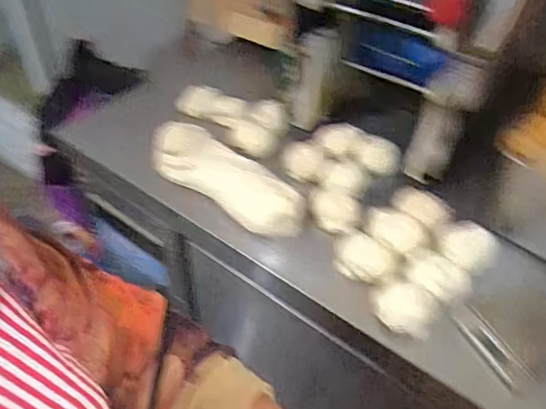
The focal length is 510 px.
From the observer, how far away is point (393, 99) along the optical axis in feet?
2.977

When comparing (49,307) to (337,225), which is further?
(337,225)

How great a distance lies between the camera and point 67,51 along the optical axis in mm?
1388

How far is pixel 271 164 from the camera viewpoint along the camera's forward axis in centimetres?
84.2

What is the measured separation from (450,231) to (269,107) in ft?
1.259

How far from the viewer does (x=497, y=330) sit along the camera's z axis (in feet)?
2.081

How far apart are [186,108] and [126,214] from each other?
22.4cm

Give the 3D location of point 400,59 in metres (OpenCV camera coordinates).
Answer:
(0.203, -0.232, 0.811)

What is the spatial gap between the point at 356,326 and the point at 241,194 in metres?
0.258

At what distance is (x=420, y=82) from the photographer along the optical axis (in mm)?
811

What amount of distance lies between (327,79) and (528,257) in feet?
1.465

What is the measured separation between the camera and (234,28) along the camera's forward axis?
1198 millimetres

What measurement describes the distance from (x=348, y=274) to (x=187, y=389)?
1.310ft

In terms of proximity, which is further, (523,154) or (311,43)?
(311,43)

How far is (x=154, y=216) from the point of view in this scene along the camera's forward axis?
0.875m

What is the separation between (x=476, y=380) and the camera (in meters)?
0.583

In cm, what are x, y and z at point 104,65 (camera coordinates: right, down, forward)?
(-46.3, -38.2, 138.7)

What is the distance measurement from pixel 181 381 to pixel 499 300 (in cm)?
49.9

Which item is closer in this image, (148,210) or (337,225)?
(337,225)

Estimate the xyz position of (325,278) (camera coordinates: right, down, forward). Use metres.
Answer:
(0.072, 0.101, 0.690)

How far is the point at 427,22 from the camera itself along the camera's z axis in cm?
69.7

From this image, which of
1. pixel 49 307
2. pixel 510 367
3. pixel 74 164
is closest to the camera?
pixel 49 307

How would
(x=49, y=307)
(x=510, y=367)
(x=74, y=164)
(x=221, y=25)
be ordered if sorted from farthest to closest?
(x=221, y=25) → (x=74, y=164) → (x=510, y=367) → (x=49, y=307)
